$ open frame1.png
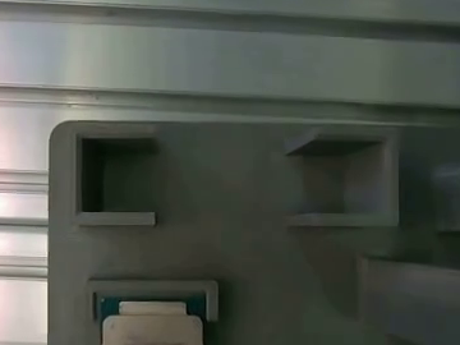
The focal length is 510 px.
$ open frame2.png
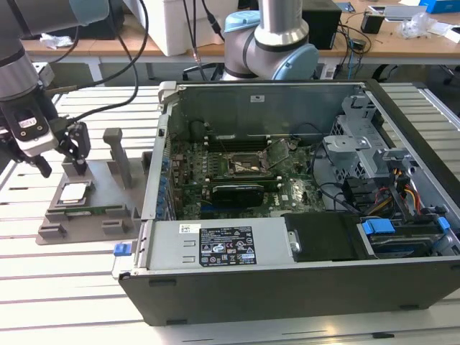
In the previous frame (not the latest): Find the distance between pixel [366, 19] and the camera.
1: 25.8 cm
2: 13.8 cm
1
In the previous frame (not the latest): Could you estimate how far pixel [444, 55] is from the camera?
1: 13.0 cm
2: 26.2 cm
2
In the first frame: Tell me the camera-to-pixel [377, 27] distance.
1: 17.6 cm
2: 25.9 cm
2
